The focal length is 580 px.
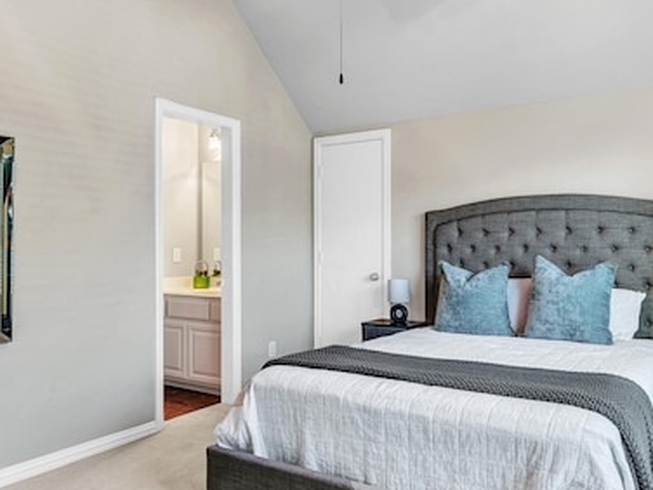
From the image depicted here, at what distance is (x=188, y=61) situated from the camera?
4015 mm

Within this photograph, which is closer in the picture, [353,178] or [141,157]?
[141,157]

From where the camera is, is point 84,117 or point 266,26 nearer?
point 84,117

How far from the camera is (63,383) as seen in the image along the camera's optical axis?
10.9 ft

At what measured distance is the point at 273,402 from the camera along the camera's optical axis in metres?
2.52

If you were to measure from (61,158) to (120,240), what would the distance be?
1.93ft

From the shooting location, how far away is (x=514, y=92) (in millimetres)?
4041

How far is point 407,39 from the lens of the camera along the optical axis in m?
4.02

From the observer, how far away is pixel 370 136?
4.81 metres

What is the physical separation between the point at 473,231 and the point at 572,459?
2.58 metres

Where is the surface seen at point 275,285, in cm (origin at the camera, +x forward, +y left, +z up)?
(478, 42, -34)

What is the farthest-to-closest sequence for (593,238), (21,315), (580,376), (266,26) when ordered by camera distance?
(266,26), (593,238), (21,315), (580,376)

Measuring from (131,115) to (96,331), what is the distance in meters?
1.34

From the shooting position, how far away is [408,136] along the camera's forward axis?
464 centimetres

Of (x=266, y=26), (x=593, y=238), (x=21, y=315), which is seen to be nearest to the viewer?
(x=21, y=315)

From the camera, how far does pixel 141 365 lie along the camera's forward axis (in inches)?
147

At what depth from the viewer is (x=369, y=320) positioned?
4.79m

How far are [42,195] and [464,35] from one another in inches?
110

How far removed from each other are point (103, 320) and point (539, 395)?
258 cm

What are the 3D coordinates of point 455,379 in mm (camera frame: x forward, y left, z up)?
(2273, -519, -538)

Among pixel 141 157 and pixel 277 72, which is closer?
pixel 141 157

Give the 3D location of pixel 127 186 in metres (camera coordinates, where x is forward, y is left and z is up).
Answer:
(3.65, 1.23, 0.36)

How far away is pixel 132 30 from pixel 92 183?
101 cm
